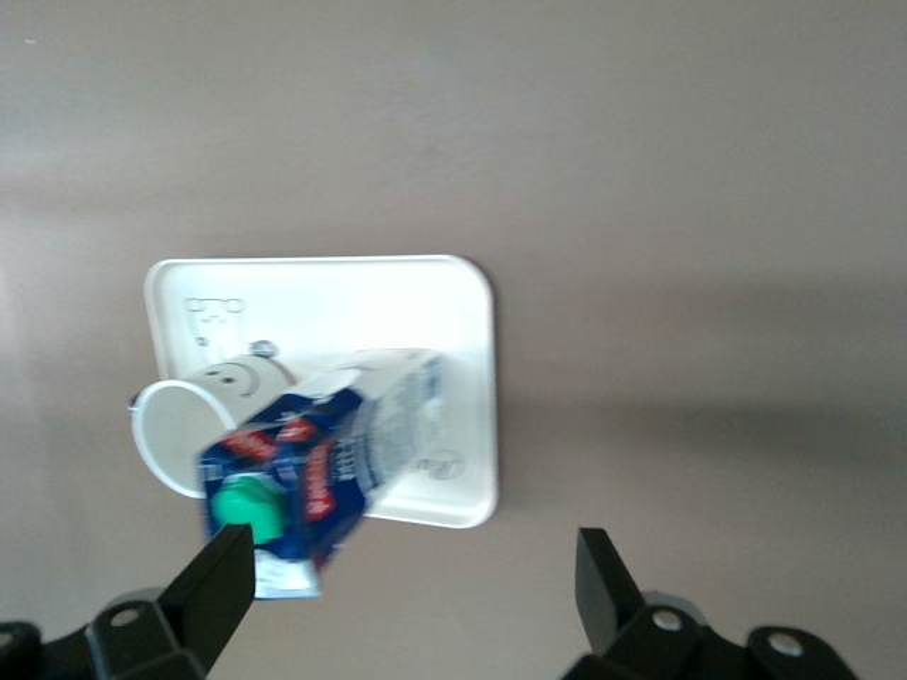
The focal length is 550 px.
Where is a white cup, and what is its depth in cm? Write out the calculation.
Pixel: (180, 417)
Edge pixels: (151, 469), (241, 356)
Size in pixels = sqrt((241 - 151)^2 + (469 - 356)^2) = 144 px
Physical size: about 11.0 cm
Distance from the camera = focal length * physical size / size in pixels = 550 * 11.0 / 144 = 42.0 cm
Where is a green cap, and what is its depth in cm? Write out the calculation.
Pixel: (244, 502)
Edge pixels: (219, 490), (283, 524)
Size in pixels = sqrt((283 - 219)^2 + (524 - 490)^2) = 72 px
Physical size: about 3.3 cm
Distance from the camera = focal length * physical size / size in pixels = 550 * 3.3 / 72 = 25.2 cm
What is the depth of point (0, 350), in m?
0.574
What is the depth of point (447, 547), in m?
0.470
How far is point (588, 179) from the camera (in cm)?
35.9
